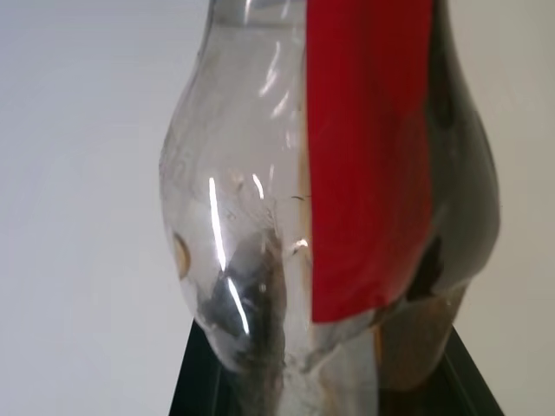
**Question:** the depth at pixel x=472, y=371? Roughly is fine. Answer in a sentence.
**Answer:** From the viewpoint of this photo, pixel x=472, y=371 is 3in away.

**Question:** depth from camera for pixel x=325, y=291
Roughly is fine. Answer in a sentence.
**Answer:** The z-distance from the camera to pixel x=325, y=291 is 4in.

**Question:** Could you check if pixel x=470, y=391 is closer to the camera than 1in? (Y/N)
**Answer:** N

